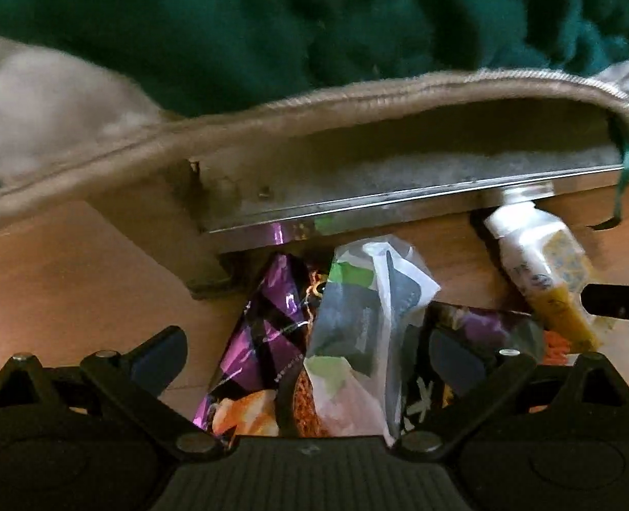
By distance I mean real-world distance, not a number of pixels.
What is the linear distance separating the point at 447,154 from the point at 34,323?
29.6 centimetres

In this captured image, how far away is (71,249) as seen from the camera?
0.25 m

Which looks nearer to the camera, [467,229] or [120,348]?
[120,348]

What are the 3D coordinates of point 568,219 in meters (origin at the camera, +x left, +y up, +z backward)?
(-0.220, 0.028, -0.282)

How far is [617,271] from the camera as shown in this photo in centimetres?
27.4

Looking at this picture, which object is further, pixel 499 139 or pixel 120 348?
pixel 120 348

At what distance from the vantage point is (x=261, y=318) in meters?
0.21

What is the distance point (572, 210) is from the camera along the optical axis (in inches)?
11.21

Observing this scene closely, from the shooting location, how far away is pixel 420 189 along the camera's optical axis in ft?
0.55

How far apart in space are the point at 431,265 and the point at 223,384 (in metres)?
0.16

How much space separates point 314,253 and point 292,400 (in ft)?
0.33

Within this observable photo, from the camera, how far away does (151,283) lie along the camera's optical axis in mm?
246

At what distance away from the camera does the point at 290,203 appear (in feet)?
0.53

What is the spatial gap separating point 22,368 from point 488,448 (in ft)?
0.34

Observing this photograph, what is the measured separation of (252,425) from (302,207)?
0.12m

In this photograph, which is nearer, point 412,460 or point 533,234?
point 412,460

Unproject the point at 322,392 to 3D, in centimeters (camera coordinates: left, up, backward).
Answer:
(-0.4, -6.7, -18.1)

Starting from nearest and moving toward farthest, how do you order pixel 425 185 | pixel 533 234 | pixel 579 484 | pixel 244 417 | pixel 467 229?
1. pixel 579 484
2. pixel 425 185
3. pixel 244 417
4. pixel 533 234
5. pixel 467 229

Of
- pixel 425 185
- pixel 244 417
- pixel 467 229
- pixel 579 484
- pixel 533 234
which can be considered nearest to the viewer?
pixel 579 484

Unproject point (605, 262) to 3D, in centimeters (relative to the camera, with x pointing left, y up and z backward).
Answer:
(-26.0, -1.0, -27.5)

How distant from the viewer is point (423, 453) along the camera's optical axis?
0.182 ft

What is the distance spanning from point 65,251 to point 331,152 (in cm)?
21.4

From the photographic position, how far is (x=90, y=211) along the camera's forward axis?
0.26 meters
